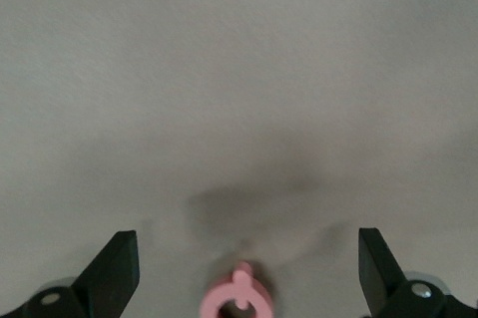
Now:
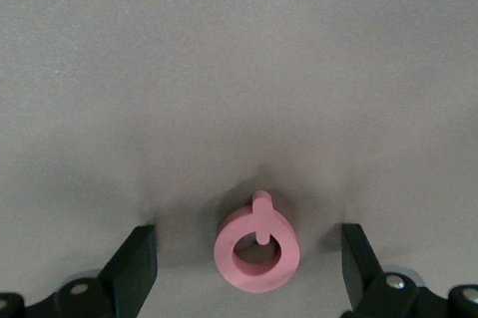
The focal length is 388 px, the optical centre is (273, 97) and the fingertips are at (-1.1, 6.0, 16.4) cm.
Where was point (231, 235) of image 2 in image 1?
[214, 298]
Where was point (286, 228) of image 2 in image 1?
[263, 298]
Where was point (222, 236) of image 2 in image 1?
[206, 299]
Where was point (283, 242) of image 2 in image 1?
[259, 309]
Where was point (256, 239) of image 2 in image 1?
[236, 304]
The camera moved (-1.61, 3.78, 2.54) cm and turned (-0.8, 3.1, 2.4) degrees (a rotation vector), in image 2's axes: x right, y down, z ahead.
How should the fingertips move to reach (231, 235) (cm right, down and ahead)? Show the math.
Match in image 1: (214, 298)
Lens distortion: small
Without the rotation = (214, 298) rotated by (0.8, -3.1, -2.4) degrees = (201, 296)
Shift in y = 296 − 235 = 61 px
Pixels from centre = 296 − 97 = 199 px
Depth = (focal length × move down − pixels from centre × move ahead) ÷ shift = (388 × 3.78 − 199 × 2.54) ÷ 61 = (1466.64 − 505.46) ÷ 61 = 961.18 ÷ 61 = 15.8 cm
Right of the camera = (x − centre x) × depth ÷ focal length = (231 − 273) × 15.8 ÷ 388 = -1.7 cm
Down from the camera = (y − centre y) × depth ÷ focal length = (235 − 97) × 15.8 ÷ 388 = 5.6 cm
From the fingertips = (right, down, depth) − fingertips = (-1.7, 5.6, 15.8) − (-1.1, 6.0, 16.4) = (-0.6, -0.4, -0.6) cm
Between the fingers? yes
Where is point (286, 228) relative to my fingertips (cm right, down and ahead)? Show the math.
Match in image 1: (263, 298)
Lens distortion: small
Without the rotation = (263, 298) rotated by (0.8, -3.1, -2.4) degrees = (250, 292)
Shift in y = 292 − 228 = 64 px
Pixels from centre = 292 − 97 = 195 px
Depth = (focal length × move down − pixels from centre × move ahead) ÷ shift = (388 × 3.78 − 195 × 2.54) ÷ 64 = (1466.64 − 495.3) ÷ 64 = 971.34 ÷ 64 = 15.2 cm
Right of the camera = (x − centre x) × depth ÷ focal length = (286 − 273) × 15.2 ÷ 388 = 0.5 cm
Down from the camera = (y − centre y) × depth ÷ focal length = (228 − 97) × 15.2 ÷ 388 = 5.1 cm
From the fingertips = (right, down, depth) − fingertips = (0.5, 5.1, 15.2) − (-1.1, 6.0, 16.4) = (1.6, -0.9, -1.2) cm
Between the fingers? yes
